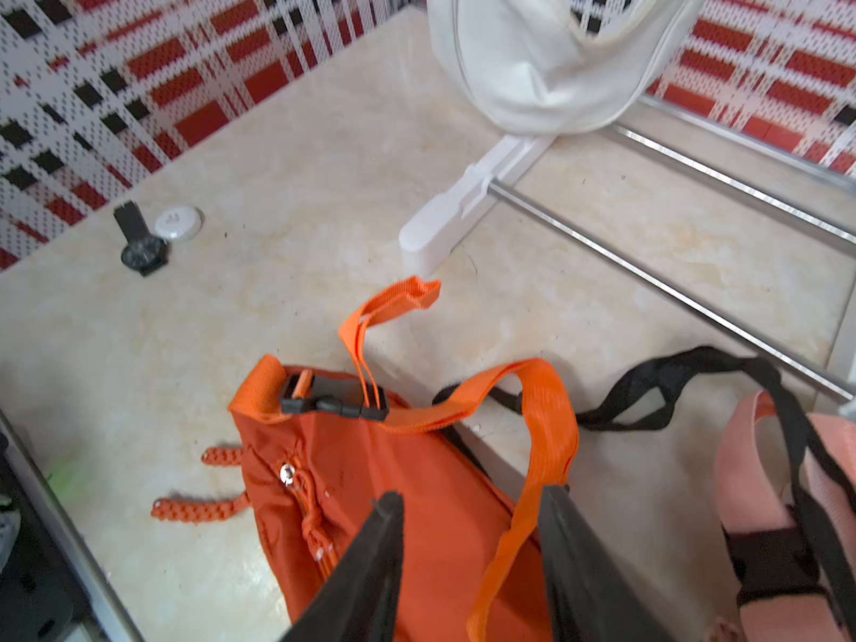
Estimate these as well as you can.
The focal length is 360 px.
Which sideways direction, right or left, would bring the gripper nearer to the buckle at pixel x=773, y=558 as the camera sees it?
Right.
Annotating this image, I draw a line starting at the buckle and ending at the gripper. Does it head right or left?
Left.
